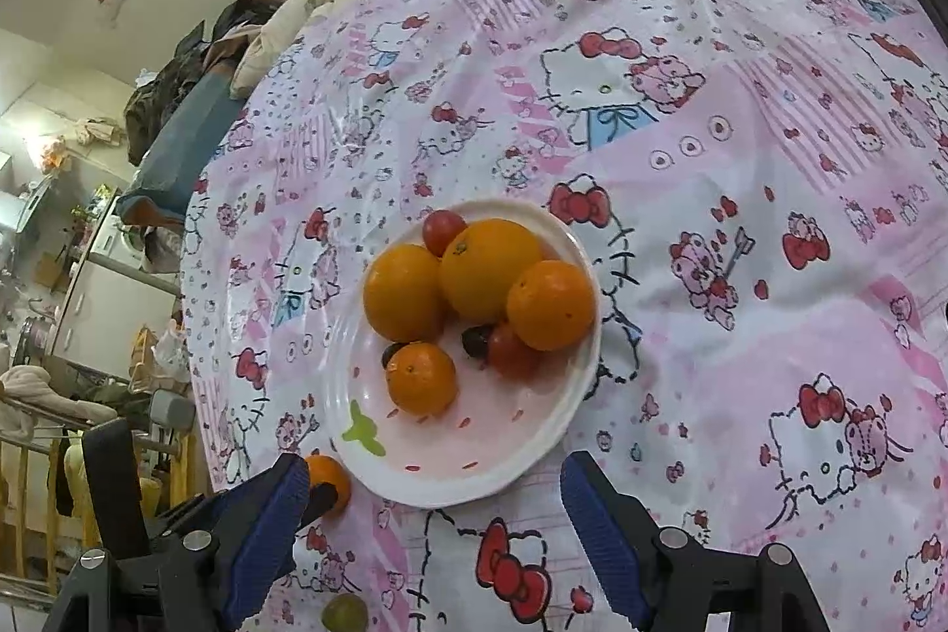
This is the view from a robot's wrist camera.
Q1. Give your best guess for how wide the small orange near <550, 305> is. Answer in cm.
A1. 4.2 cm.

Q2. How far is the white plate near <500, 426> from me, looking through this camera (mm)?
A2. 221 mm.

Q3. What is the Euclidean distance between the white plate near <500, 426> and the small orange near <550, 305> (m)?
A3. 0.080 m.

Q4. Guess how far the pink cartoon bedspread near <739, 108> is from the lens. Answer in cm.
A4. 14.8 cm.

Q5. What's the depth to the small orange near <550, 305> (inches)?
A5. 6.8 in.

